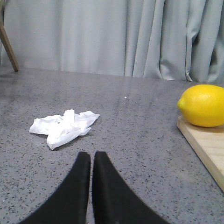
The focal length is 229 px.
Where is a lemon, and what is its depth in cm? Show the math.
Location: (208, 105)
Edge pixels: (207, 84), (207, 127)
Size in pixels = 127 - 84 = 43 px
True size: about 6.3 cm
Distance from the camera = focal length * true size / size in pixels = 229 * 6.3 / 43 = 33.6 cm
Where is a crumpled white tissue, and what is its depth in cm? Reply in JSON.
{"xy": [63, 127], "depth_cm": 31.9}
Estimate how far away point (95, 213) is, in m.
0.094
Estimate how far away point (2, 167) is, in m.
0.261
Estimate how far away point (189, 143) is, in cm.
34.1
